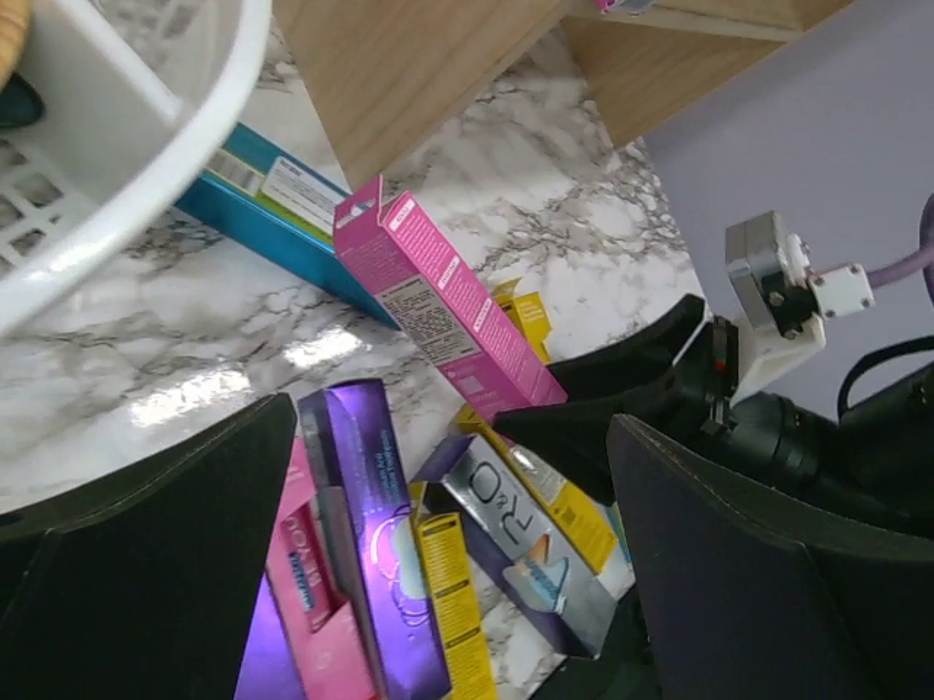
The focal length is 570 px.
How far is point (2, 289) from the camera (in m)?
0.146
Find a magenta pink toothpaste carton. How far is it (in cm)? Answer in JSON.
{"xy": [390, 247], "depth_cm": 27.1}
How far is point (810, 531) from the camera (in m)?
0.073
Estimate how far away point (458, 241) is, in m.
0.481
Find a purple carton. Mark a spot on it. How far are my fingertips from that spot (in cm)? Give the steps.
Where the fingertips would meet: at (446, 429), depth: about 14.9 cm
Purple carton: at (348, 433), depth: about 32.3 cm
Ahead = object depth - fingertip depth = 32.3 - 14.9 = 17.4 cm
Right of the fingertips: about -6.3 cm
Down from the fingertips: about 2.5 cm
Distance = sqrt(ahead^2 + right^2 + down^2) = sqrt(17.4^2 + (-6.3)^2 + 2.5^2) = 18.7 cm
